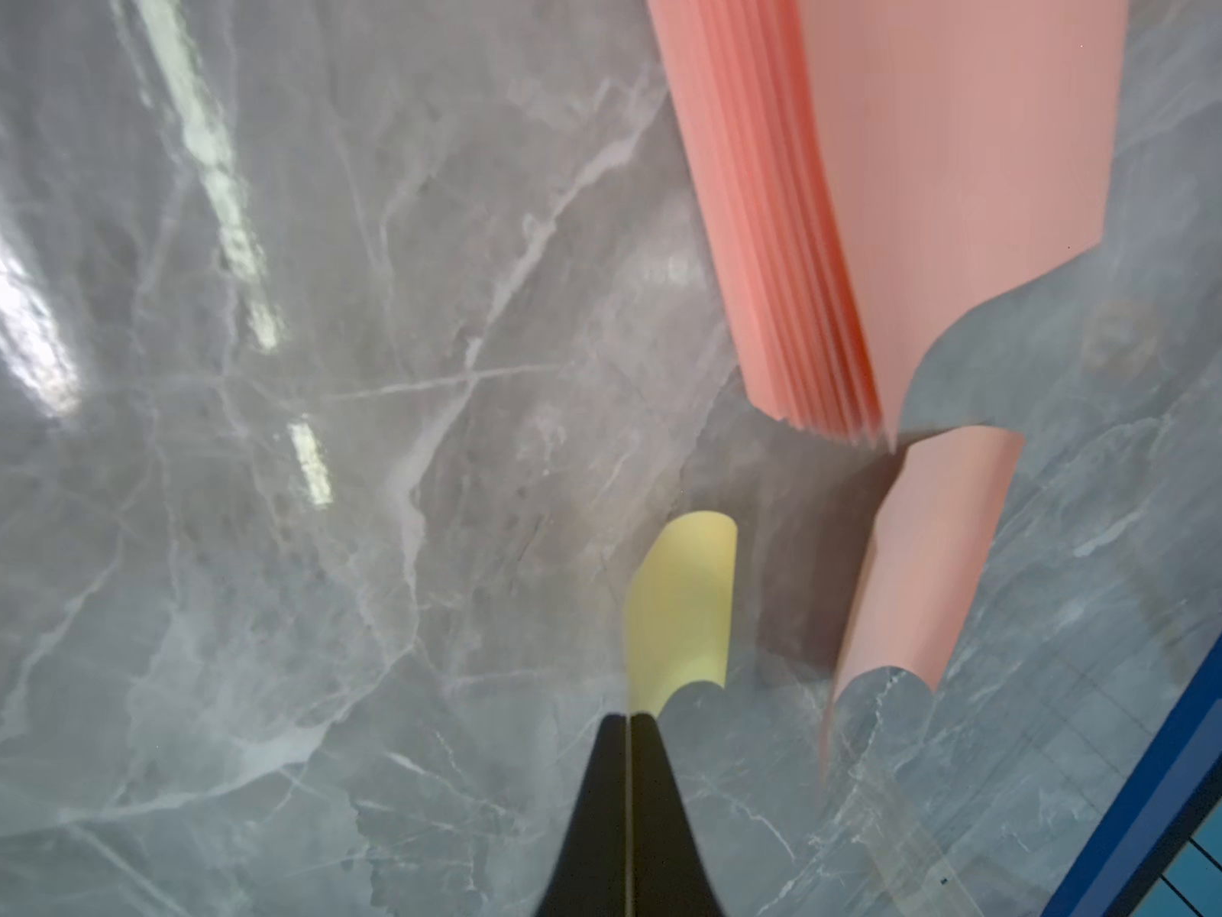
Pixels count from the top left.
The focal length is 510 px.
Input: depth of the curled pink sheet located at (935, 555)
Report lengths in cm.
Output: 13.9
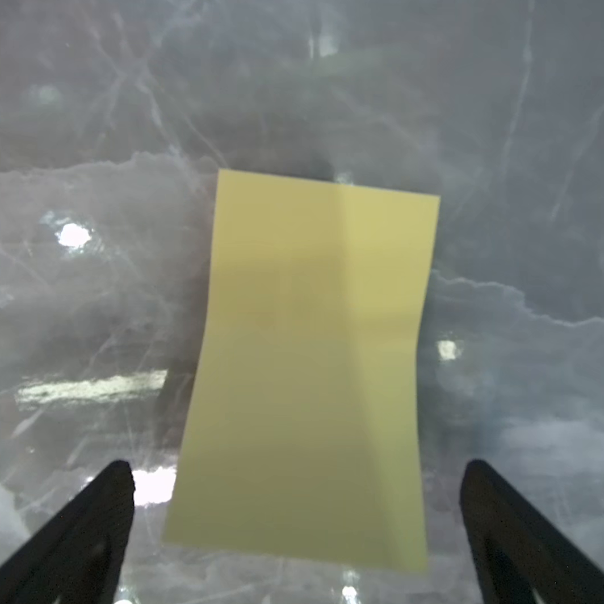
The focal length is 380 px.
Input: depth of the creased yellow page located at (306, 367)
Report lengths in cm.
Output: 9.1
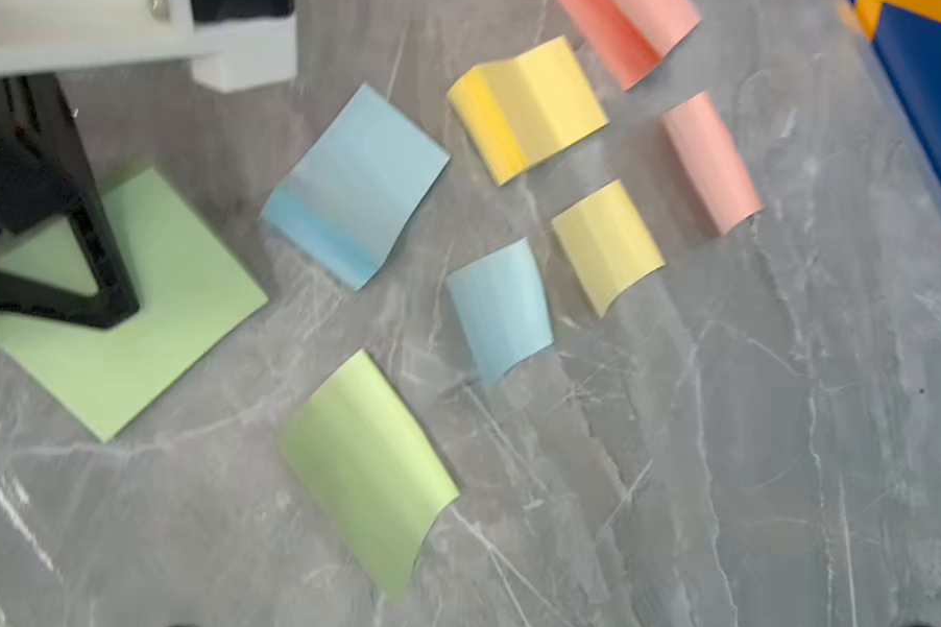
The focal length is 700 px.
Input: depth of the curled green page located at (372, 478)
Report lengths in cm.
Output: 30.9
